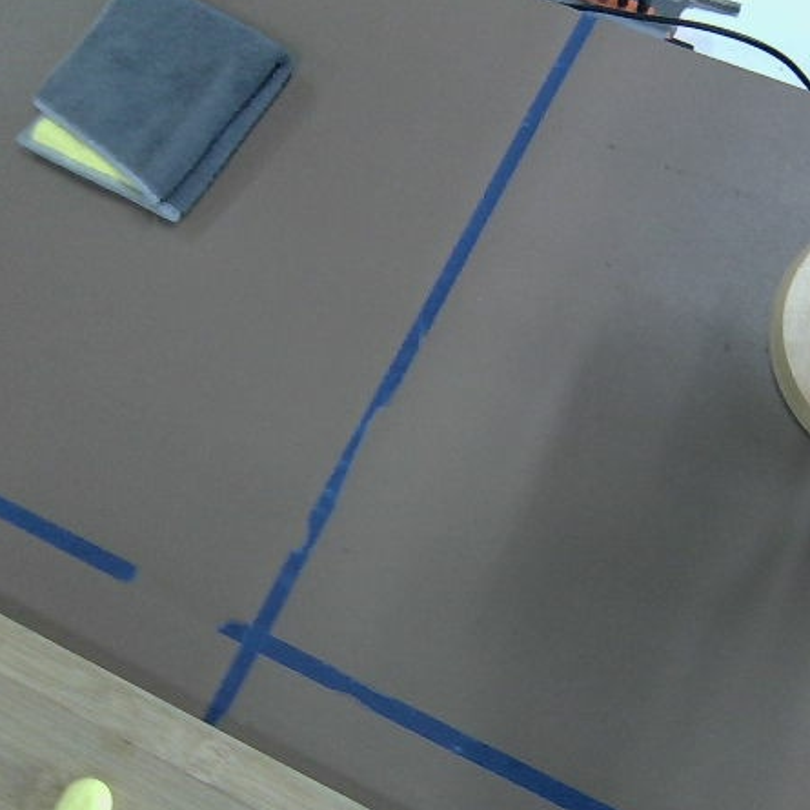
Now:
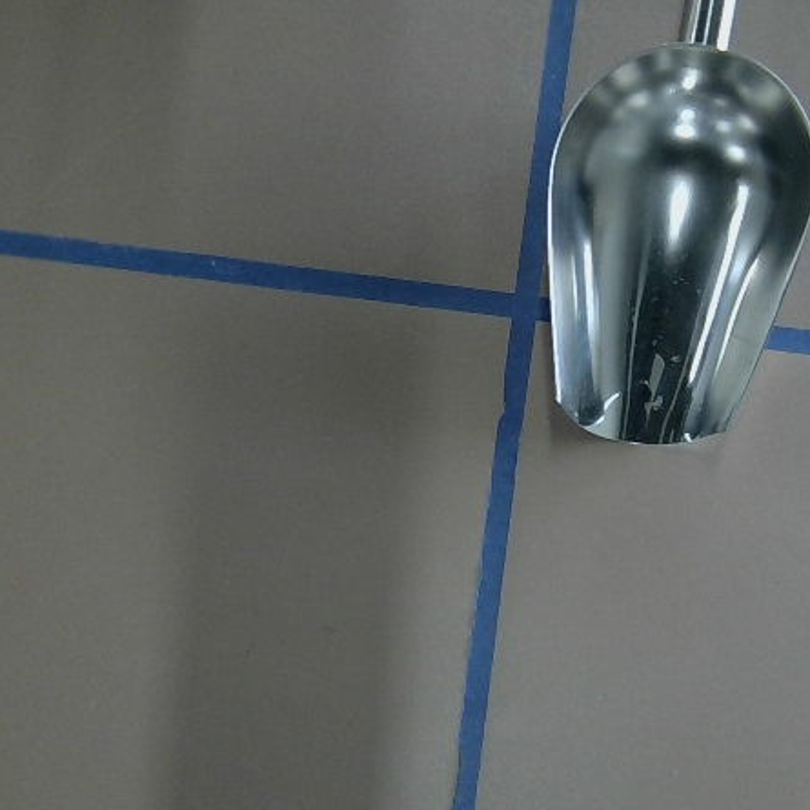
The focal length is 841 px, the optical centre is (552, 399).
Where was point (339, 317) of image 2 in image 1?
out of view
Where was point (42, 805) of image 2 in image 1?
out of view
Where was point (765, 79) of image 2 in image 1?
out of view
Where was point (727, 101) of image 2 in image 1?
out of view
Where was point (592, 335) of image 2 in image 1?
out of view
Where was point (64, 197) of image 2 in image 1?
[673, 798]
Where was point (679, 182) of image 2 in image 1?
out of view
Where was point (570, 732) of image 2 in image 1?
out of view
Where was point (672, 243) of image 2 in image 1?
out of view
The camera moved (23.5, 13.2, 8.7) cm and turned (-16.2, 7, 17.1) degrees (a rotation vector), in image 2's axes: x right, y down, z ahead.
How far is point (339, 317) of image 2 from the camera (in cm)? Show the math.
In image 1: out of view, so can't triangulate
Depth by eye ≈ 33.9 cm
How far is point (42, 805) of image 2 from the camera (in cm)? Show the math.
In image 1: out of view, so can't triangulate
Depth by eye ≈ 33.4 cm
